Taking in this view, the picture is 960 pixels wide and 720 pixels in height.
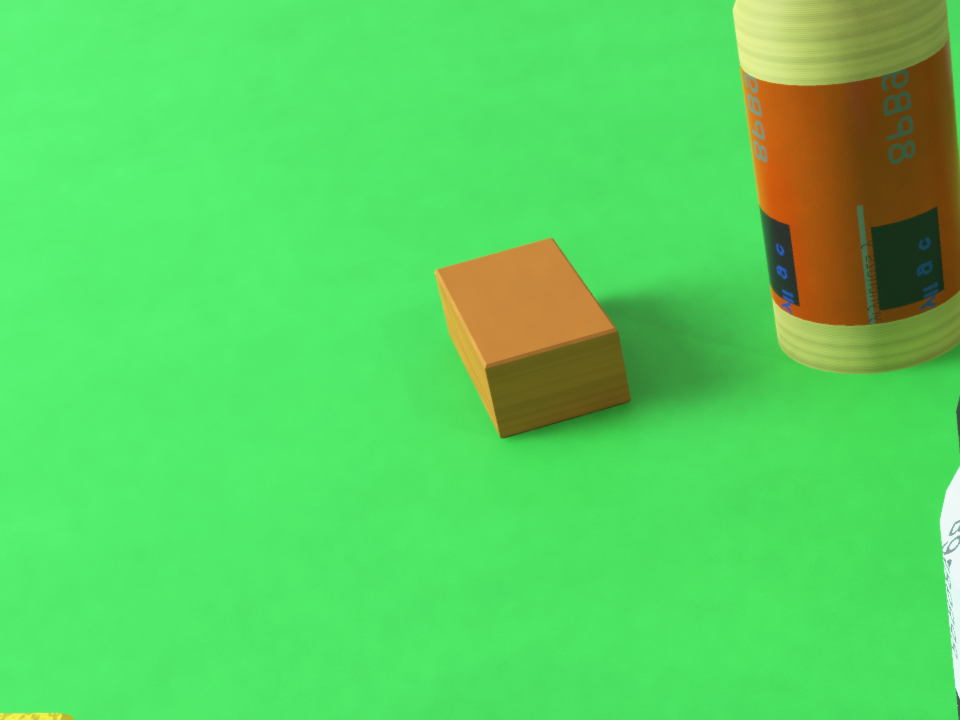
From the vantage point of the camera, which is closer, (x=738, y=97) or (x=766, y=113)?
(x=766, y=113)

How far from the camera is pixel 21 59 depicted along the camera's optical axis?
93.8cm

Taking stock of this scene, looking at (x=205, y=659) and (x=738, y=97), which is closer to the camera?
(x=205, y=659)

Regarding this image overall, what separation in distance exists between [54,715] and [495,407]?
15.7cm

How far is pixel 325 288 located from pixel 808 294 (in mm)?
187

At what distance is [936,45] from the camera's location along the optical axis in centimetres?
44.9

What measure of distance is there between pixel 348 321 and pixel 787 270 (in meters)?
0.158

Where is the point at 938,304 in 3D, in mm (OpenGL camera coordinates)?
(123, 15, -477)

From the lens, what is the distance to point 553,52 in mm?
775

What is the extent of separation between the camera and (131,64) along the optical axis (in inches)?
34.99

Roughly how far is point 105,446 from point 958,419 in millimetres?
342

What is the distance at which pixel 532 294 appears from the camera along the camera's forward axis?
0.512 metres

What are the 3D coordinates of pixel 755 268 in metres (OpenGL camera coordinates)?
(0.085, 0.028, -0.552)

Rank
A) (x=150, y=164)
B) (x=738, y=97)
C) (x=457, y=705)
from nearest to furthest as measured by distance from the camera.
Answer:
(x=457, y=705), (x=738, y=97), (x=150, y=164)

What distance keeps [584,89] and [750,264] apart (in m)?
0.193

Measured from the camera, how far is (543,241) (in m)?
0.543

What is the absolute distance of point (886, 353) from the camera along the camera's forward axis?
18.86 inches

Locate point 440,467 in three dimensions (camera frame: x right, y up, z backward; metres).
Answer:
(-0.011, -0.029, -0.484)

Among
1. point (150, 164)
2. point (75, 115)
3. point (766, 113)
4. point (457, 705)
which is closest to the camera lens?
point (457, 705)

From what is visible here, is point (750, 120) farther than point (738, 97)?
No

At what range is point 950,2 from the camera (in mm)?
730

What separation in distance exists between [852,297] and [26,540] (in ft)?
0.771

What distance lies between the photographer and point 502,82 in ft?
2.471
